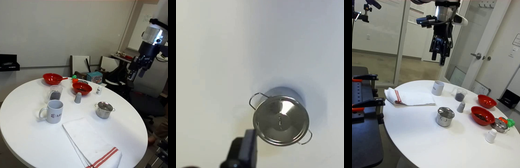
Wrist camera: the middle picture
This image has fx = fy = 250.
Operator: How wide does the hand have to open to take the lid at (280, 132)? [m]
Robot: I'd estimate 0.097m.
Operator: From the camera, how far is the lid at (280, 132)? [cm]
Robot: 44.5cm, roughly.
